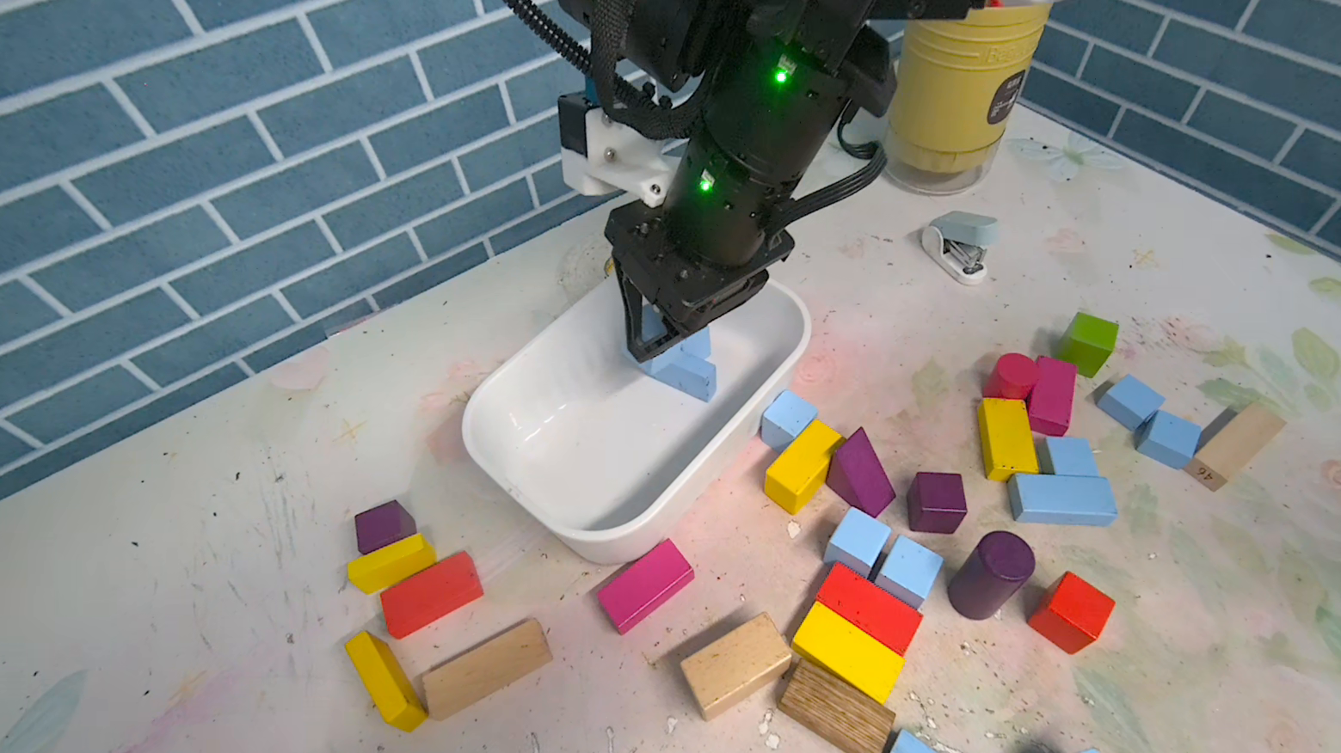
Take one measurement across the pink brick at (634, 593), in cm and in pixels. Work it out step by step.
Physical size ≈ 5.8 cm
Opposite edges: (607, 614), (683, 557)
Size in the image = √((683 - 607)² + (614 - 557)²) = 95 px
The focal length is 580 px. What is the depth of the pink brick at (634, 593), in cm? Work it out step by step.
Distance = focal length × physical size / size in the image = 580 × 5.8 / 95 = 35.4 cm
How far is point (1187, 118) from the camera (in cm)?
60.3
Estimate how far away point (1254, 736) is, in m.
0.321
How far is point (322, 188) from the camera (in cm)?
47.2
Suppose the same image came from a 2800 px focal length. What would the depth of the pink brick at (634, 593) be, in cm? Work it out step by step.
Distance = focal length × physical size / size in the image = 2800 × 5.8 / 95 = 170.9 cm
